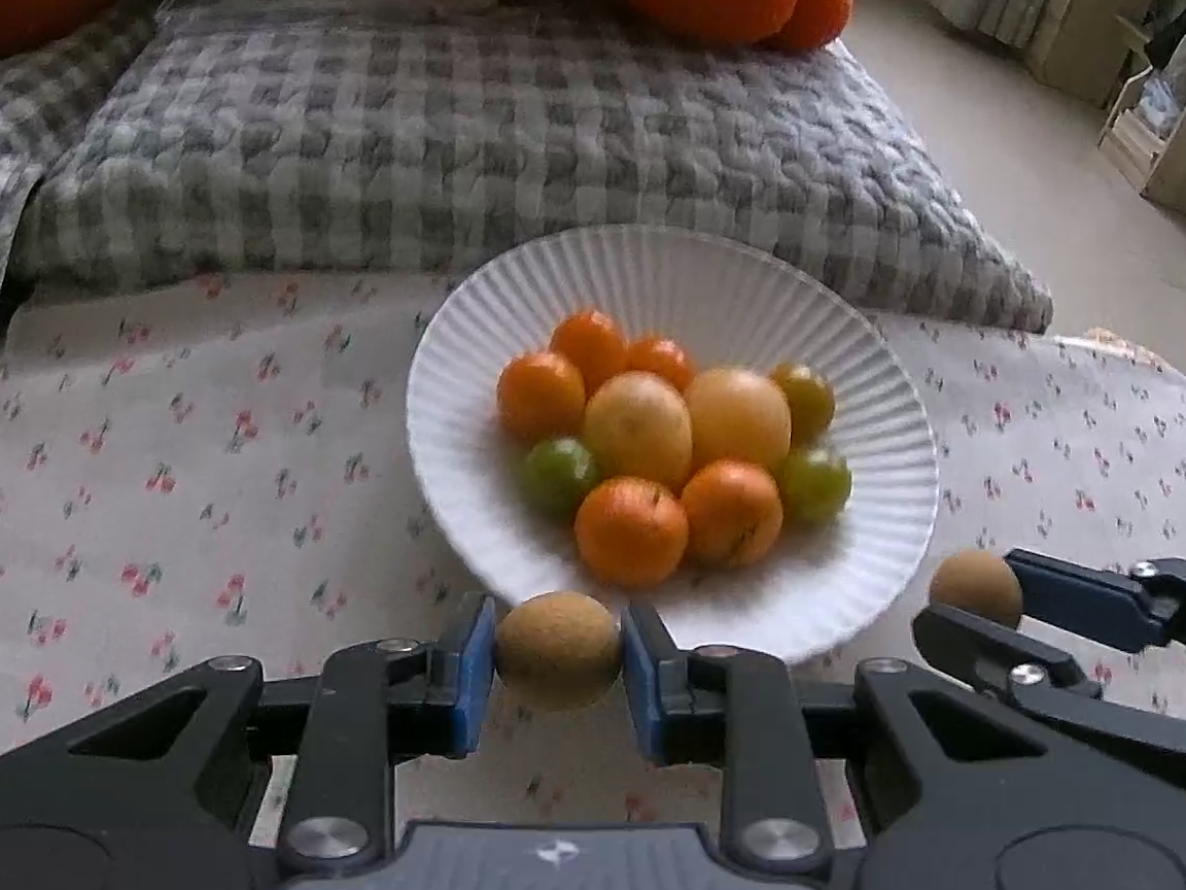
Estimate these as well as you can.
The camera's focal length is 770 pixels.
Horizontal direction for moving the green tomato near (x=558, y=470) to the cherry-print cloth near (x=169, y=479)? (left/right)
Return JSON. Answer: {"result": "left"}
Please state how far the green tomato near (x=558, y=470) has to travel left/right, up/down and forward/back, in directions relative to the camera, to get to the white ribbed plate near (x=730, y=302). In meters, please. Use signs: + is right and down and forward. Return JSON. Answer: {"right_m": 0.080, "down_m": -0.074, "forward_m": 0.083}
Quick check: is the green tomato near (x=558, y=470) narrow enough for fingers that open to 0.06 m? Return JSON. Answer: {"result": true}
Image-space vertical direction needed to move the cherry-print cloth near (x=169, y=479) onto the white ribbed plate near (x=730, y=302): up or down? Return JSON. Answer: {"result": "up"}
